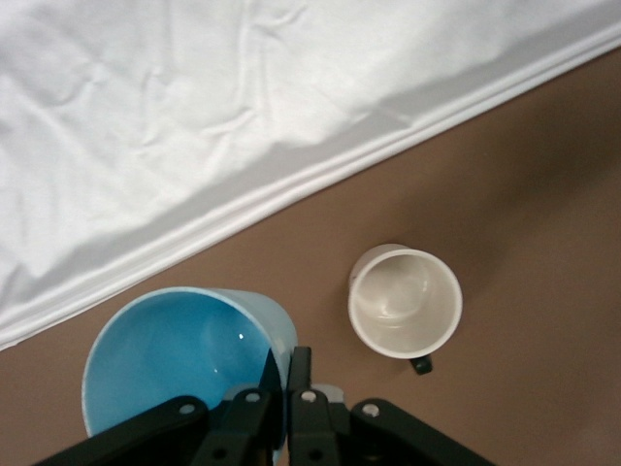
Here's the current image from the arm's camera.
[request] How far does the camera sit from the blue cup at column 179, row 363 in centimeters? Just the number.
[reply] 17.8
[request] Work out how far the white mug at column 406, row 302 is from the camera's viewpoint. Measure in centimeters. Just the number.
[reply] 39.5
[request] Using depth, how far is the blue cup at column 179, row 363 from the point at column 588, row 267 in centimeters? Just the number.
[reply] 40.6
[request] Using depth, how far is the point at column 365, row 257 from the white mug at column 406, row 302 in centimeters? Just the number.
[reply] 7.0
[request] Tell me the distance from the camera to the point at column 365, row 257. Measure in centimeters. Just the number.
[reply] 37.2
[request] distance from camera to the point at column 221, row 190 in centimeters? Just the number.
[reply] 39.5
